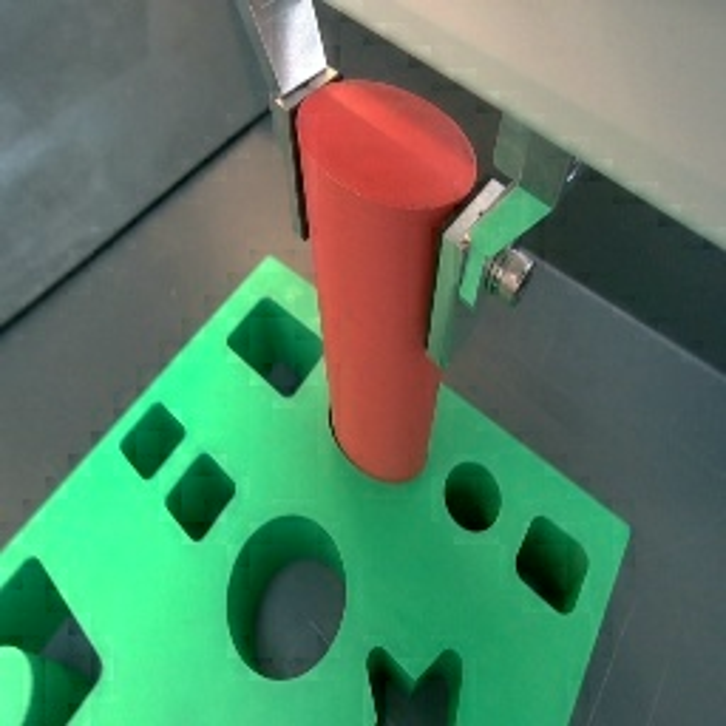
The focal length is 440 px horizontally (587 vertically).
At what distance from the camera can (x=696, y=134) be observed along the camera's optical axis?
2.43 inches

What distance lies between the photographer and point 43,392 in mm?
306

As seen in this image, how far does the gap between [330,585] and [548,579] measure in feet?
0.368

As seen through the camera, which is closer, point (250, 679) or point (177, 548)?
point (250, 679)

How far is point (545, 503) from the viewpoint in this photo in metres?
0.202

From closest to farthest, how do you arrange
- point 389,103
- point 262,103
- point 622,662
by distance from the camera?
point 389,103, point 622,662, point 262,103

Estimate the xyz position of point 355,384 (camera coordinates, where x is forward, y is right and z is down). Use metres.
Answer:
(0.160, 0.000, 0.006)

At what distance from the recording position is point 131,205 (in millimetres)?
381

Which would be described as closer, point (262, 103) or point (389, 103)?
point (389, 103)

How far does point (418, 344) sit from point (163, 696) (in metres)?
0.146

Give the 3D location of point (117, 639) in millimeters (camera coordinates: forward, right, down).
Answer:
(185, -100, 88)

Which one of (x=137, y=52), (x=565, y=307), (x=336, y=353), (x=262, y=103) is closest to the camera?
(x=336, y=353)

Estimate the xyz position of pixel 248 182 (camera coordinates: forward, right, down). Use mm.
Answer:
(400, -97, -122)

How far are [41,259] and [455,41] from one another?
37.7 cm

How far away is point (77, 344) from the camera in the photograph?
1.064ft

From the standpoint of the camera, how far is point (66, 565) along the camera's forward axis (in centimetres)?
20.1

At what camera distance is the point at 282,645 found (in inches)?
8.87

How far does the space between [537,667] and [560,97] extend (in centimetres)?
16.4

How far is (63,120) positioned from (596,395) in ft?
1.421

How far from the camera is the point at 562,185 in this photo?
92 millimetres

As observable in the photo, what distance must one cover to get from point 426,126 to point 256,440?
145 millimetres

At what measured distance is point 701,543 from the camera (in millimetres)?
238
